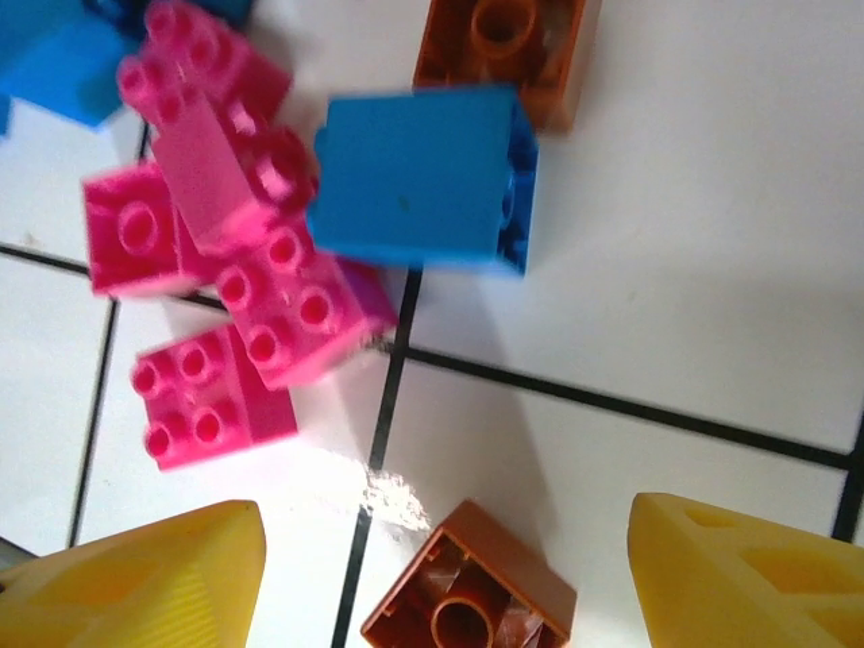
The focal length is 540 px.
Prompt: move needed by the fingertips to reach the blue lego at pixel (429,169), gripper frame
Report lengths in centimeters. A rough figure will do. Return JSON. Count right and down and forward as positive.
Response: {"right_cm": 0, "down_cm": -5, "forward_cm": 4}

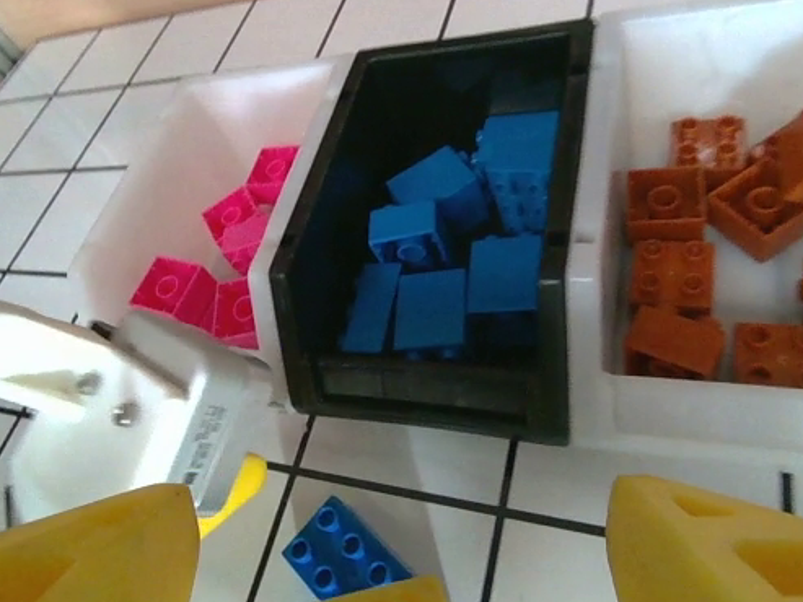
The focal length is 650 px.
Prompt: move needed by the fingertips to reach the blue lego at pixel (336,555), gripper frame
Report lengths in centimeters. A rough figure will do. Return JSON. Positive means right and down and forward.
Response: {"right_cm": -2, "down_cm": 14, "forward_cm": 11}

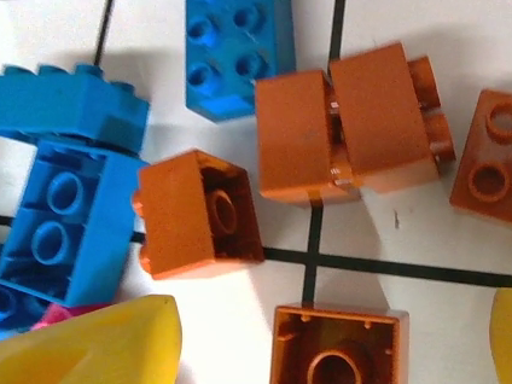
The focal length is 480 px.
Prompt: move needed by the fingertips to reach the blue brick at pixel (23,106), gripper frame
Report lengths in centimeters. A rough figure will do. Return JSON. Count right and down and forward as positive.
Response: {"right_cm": -10, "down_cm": -1, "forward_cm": 7}

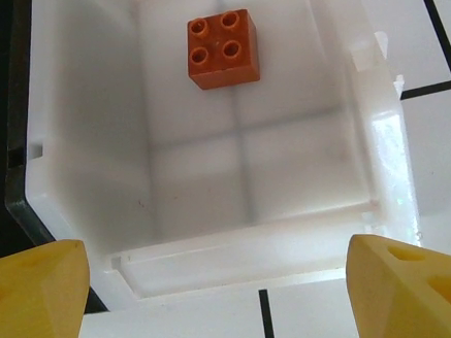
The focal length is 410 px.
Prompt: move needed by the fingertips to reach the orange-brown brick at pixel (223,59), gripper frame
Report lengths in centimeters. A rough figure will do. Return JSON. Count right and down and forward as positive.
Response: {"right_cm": 1, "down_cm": -1, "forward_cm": 12}

